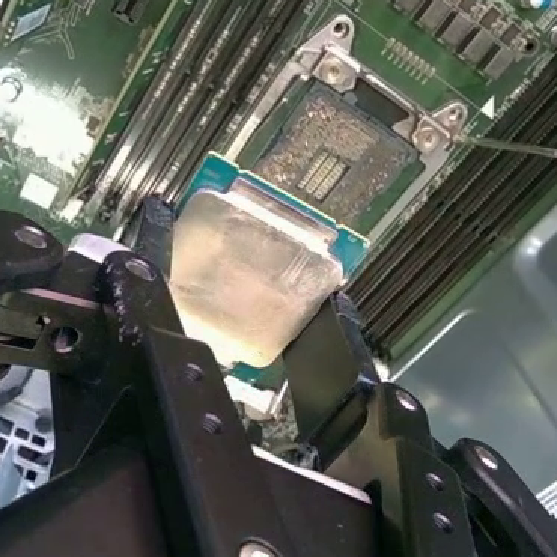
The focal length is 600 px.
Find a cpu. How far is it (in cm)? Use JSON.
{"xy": [253, 276], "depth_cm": 14.3}
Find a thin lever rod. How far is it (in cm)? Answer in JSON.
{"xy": [541, 149], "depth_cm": 23.1}
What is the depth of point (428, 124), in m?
0.227
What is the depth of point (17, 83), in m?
0.224
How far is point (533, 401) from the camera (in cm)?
21.7
